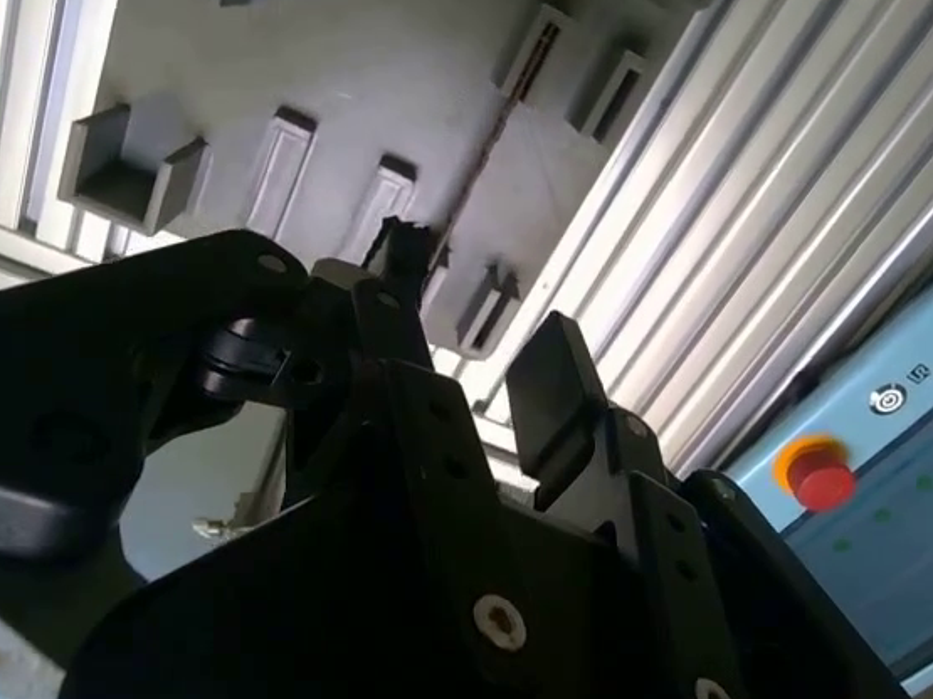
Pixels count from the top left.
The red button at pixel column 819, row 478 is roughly 3cm across.
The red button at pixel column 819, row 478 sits 32cm from the camera.
